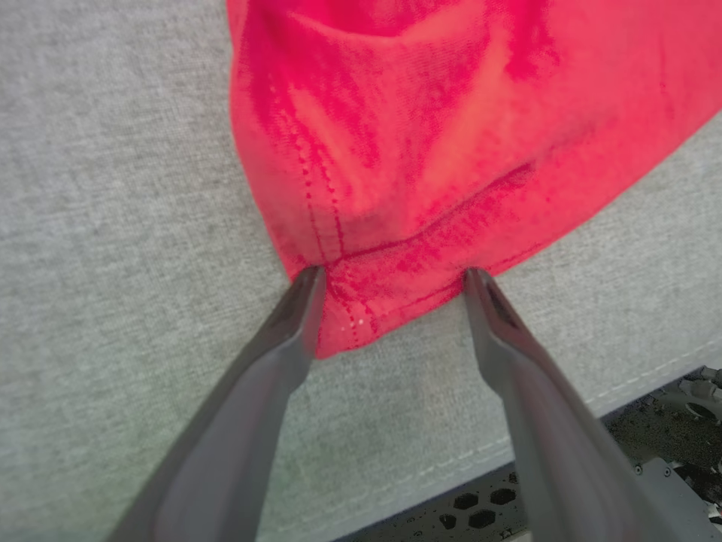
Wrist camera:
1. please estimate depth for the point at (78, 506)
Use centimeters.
8.7
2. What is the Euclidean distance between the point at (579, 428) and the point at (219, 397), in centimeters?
6.3
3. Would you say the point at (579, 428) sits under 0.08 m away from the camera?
yes
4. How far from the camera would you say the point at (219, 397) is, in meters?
0.069
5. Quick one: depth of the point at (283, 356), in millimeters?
77
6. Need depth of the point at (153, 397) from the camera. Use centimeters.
8.8
